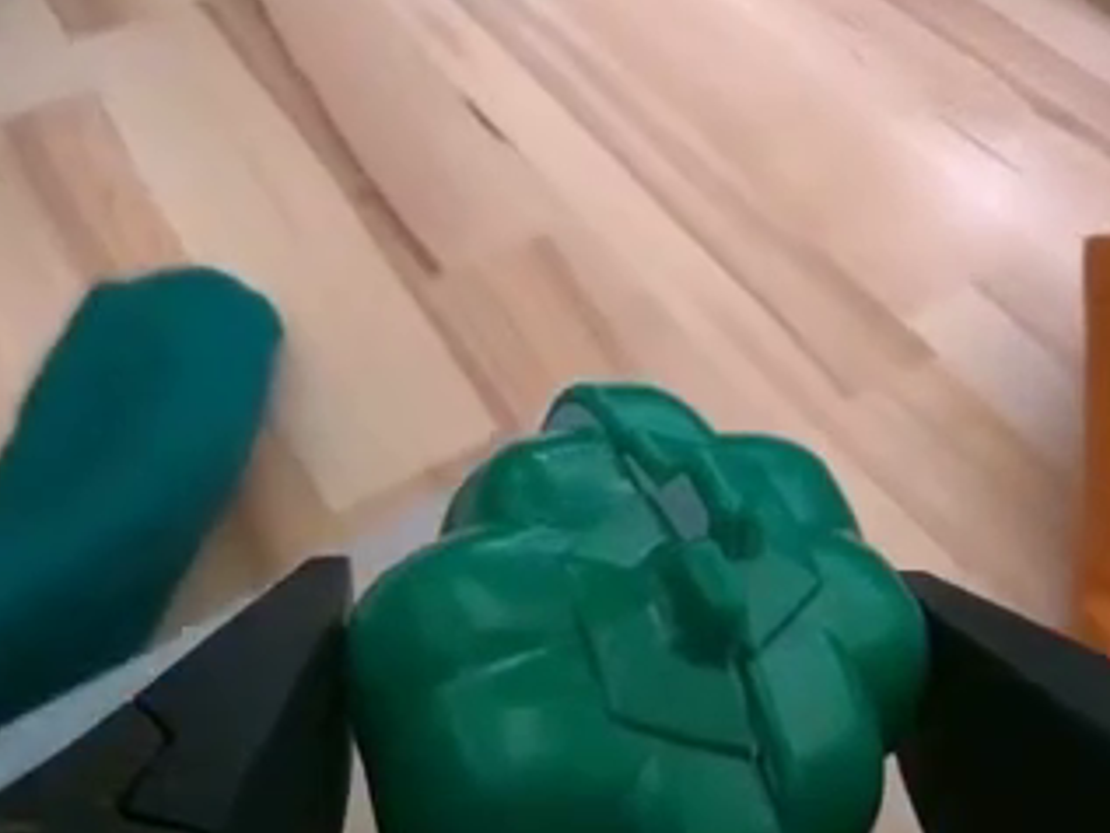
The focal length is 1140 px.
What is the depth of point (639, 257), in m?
0.286
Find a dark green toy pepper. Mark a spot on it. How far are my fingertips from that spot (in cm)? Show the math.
Where the fingertips would meet: pixel (618, 621), depth ≈ 10.9 cm
Dark green toy pepper: pixel (625, 677), depth ≈ 8.2 cm
Forward = object depth - fingertip depth = 8.2 - 10.9 = -2.7 cm
Right of the fingertips ≈ -0.2 cm
Down from the fingertips ≈ 0.0 cm
Distance = √(forward² + right² + down²) = √((-2.7)² + (-0.2)² + 0.0²) = 2.7 cm
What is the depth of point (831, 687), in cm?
8.4
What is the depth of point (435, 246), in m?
0.291
